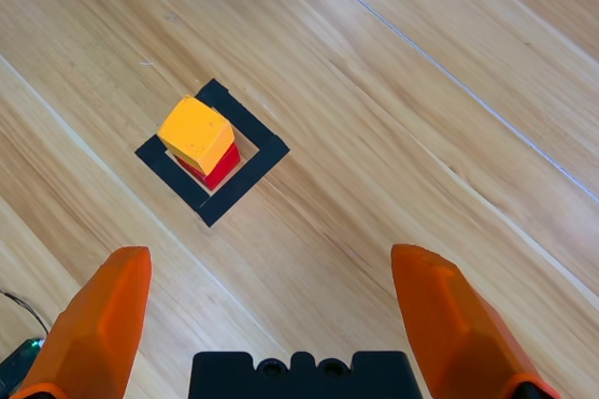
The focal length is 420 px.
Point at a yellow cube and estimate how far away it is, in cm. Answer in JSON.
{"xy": [196, 131], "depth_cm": 30.9}
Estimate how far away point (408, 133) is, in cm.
38.3
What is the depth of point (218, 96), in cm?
39.8
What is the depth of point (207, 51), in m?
0.406
